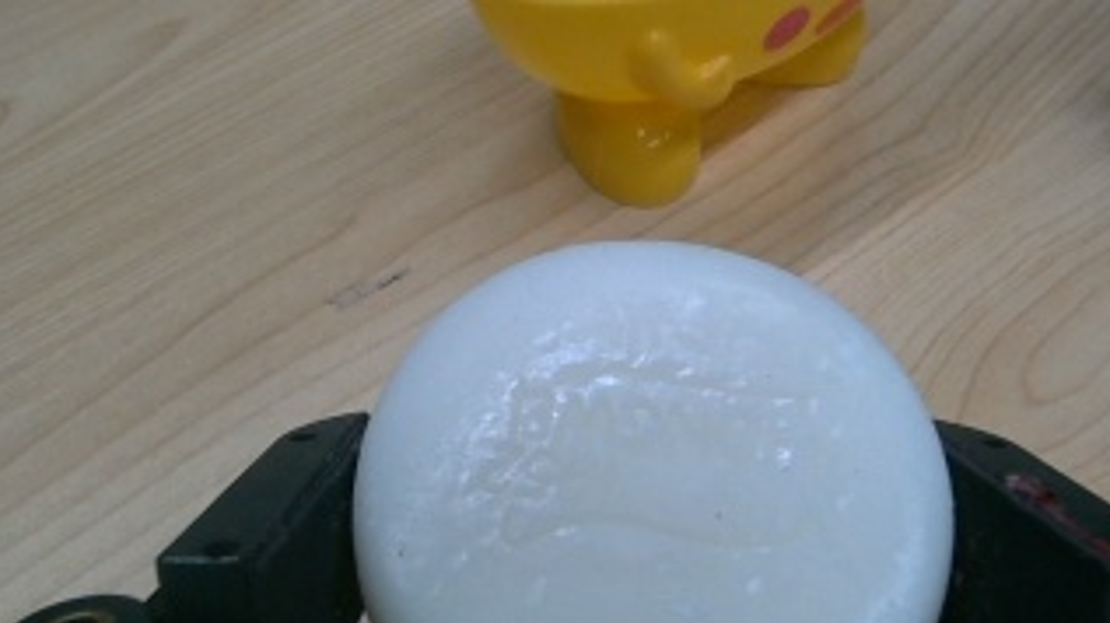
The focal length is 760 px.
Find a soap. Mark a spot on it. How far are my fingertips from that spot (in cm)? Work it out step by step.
Where the fingertips would meet: at (625, 471), depth ≈ 11.4 cm
Soap: at (656, 498), depth ≈ 7.5 cm
Ahead = object depth − fingertip depth = 7.5 − 11.4 = -3.9 cm
Right of the fingertips ≈ 0.0 cm
Down from the fingertips ≈ 0.0 cm
Total distance = √(ahead² + right² + down²) = √((-3.9)² + 0.0² + 0.0²) = 3.9 cm
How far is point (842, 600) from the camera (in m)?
0.072
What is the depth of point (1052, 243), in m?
0.171
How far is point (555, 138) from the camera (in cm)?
18.8
